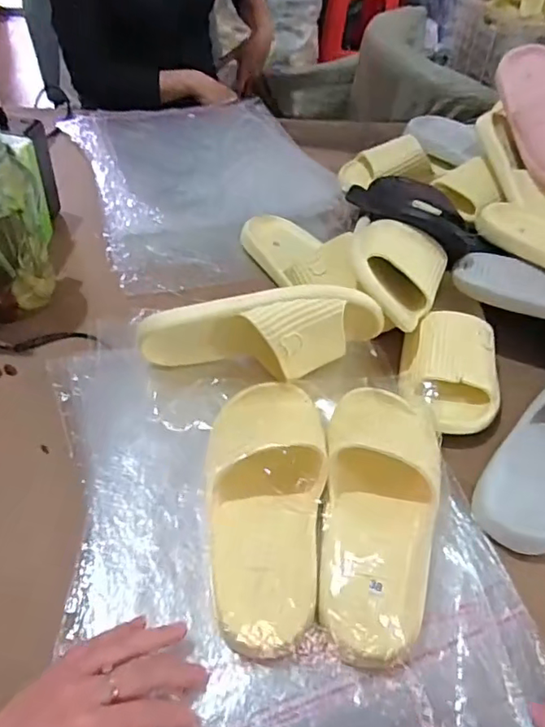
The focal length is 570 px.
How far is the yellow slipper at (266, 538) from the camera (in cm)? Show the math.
Edge pixels: (266, 382), (266, 659)
Real size parallel to the image plane ≈ 23.0 cm
Apparent size = 659 - 382 = 277 px
Distance = focal length * real size / apparent size = 570 * 23.0 / 277 = 47.3 cm
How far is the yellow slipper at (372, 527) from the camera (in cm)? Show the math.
Edge pixels: (388, 391), (370, 665)
Real size parallel to the image plane ≈ 23.0 cm
Apparent size = sqrt((388 - 370)^2 + (665 - 391)^2) = 275 px
Distance = focal length * real size / apparent size = 570 * 23.0 / 275 = 47.7 cm
